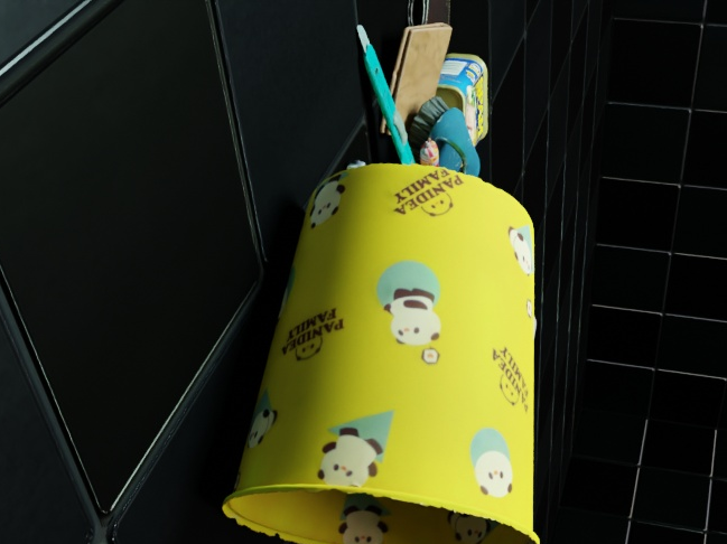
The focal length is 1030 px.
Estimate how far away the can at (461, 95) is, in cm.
113.1
